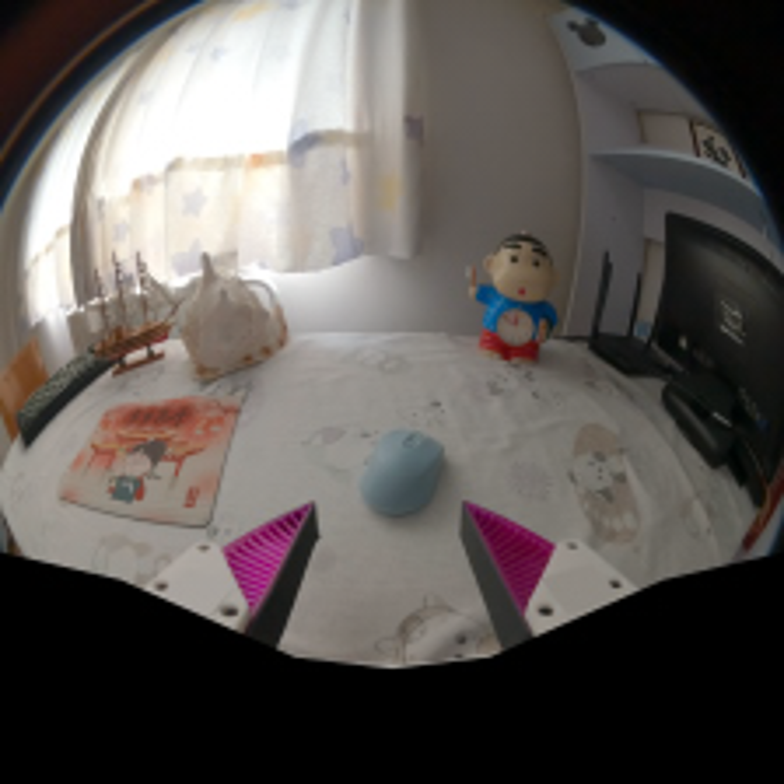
> Could you tell me whether the small blue-grey mouse would fit into a gap 1in wide?
A) No B) Yes
A
> What's the distance between the small blue-grey mouse near [404, 470] and the cartoon doll near [519, 316]?
A) 14in B) 7in C) 26in
A
> Say the depth of the cartoon doll near [519, 316].
A) 30in B) 18in C) 11in D) 48in
B
